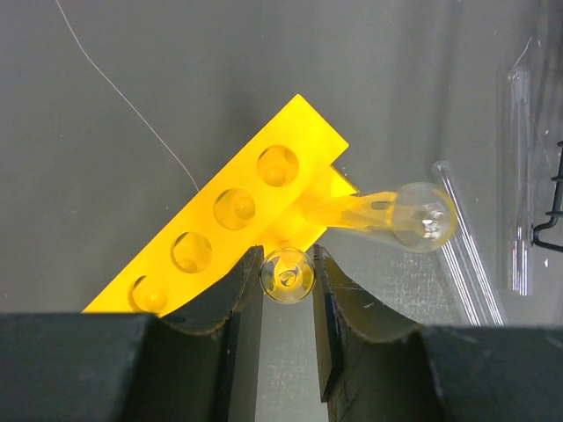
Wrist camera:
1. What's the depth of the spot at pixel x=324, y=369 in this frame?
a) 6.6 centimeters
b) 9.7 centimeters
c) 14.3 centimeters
b) 9.7 centimeters
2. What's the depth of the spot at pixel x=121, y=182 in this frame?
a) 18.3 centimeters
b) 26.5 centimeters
b) 26.5 centimeters
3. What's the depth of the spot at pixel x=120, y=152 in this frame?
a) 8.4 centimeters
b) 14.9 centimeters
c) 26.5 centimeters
c) 26.5 centimeters
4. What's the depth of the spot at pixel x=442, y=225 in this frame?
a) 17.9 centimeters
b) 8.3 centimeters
b) 8.3 centimeters
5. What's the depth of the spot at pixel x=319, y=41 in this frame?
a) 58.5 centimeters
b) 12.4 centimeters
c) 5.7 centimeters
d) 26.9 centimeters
d) 26.9 centimeters
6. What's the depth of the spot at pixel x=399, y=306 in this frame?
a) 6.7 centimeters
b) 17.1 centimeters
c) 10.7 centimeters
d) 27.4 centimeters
d) 27.4 centimeters
